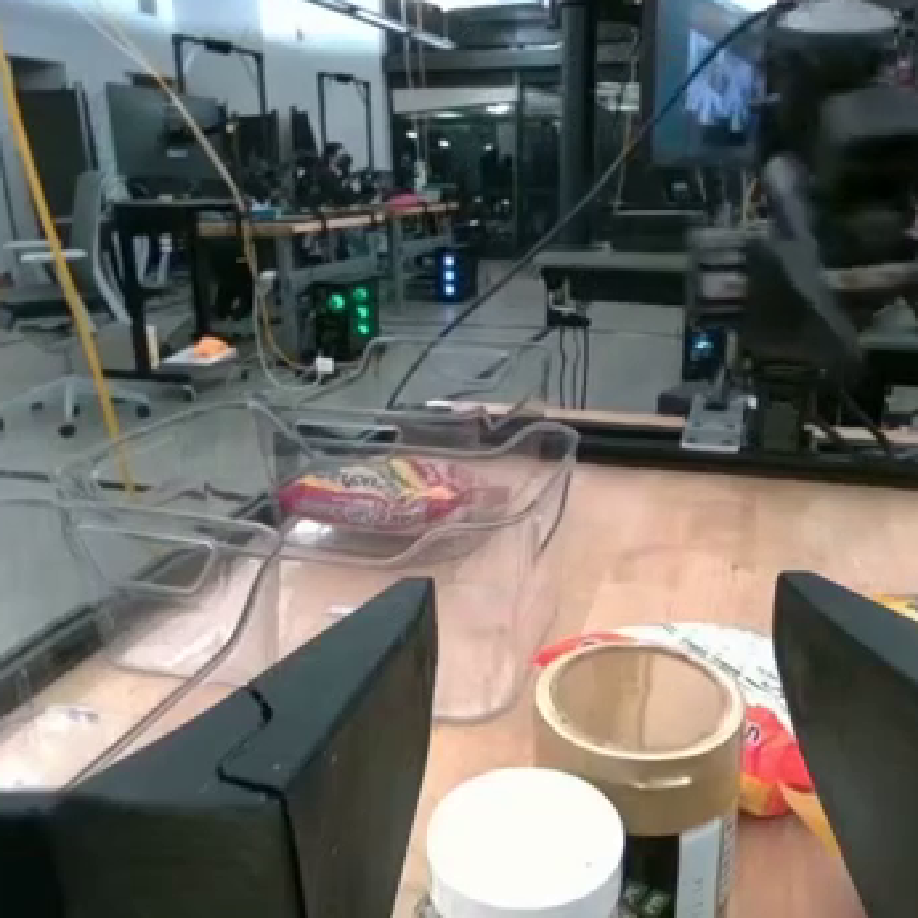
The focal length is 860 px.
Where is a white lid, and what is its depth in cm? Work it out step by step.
Pixel: (526, 829)
Edges: (428, 843), (624, 843)
Apparent span = 624 - 428 = 196 px
Actual span ≈ 4.3 cm
Distance from the camera = focal length * actual span / apparent span = 860 * 4.3 / 196 = 18.9 cm
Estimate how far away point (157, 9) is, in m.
4.985
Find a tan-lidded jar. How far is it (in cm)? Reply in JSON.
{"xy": [638, 707], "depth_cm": 25.1}
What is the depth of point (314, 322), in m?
4.789
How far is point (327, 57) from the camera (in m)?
4.996
